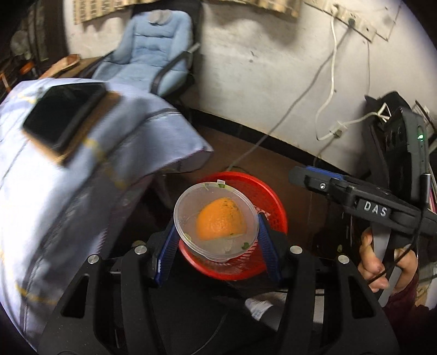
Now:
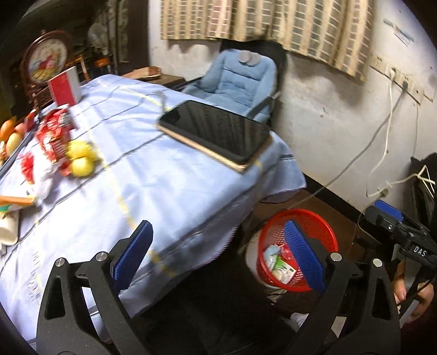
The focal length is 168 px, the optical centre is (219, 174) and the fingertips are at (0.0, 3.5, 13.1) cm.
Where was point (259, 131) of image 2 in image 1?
[92, 94]
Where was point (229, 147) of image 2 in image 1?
[55, 133]
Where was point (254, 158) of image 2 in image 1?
[80, 137]
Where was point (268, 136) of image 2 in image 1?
[103, 97]
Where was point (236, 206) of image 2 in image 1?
[72, 213]
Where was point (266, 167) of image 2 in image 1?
[113, 141]
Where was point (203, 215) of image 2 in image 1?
[35, 237]
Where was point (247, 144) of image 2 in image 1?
[71, 121]
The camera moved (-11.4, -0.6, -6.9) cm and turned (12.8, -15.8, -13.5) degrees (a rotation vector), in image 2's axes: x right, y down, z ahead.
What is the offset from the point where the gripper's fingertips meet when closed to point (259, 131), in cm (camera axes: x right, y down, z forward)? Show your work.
In image 1: (92, 94)
Lens distortion: too large to triangulate
Depth by eye ≈ 21.1 cm
Right of the camera ≈ 5.2 cm
Down from the camera ≈ -5.7 cm
Offset = (right, down, depth) − fingertips = (5.2, -5.7, 21.1) − (0.0, 3.5, 13.1) = (5.2, -9.2, 8.0) cm
Would the fingertips close on that exact spot? no
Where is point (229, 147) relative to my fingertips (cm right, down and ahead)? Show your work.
In image 1: (55, 133)
Lens distortion: too large to triangulate
Depth by eye ≈ 19.5 cm
Right of the camera ≈ 1.3 cm
Down from the camera ≈ -3.2 cm
Offset = (right, down, depth) − fingertips = (1.3, -3.2, 19.5) − (0.0, 3.5, 13.1) = (1.3, -6.7, 6.4) cm
Would the fingertips close on that exact spot? no
